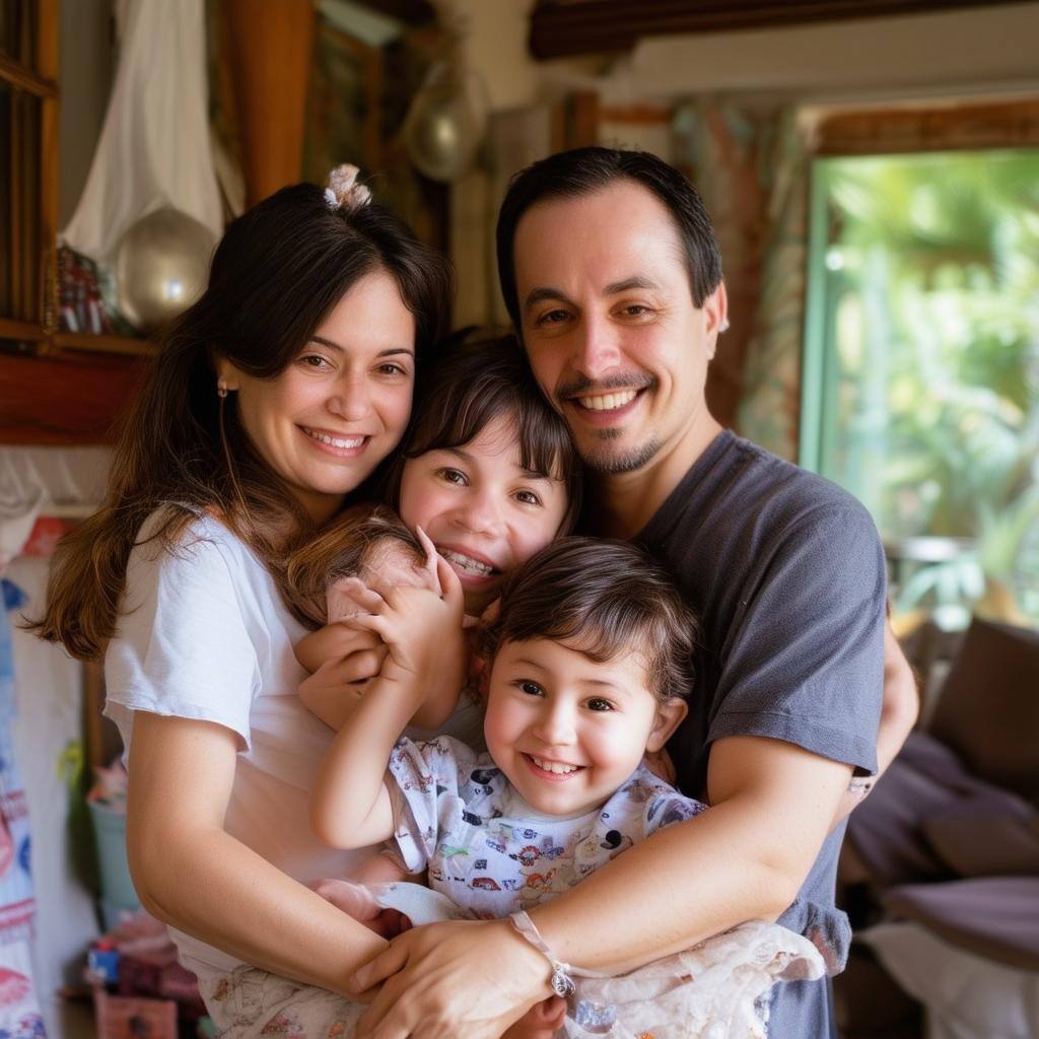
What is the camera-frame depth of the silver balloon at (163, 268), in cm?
252.7
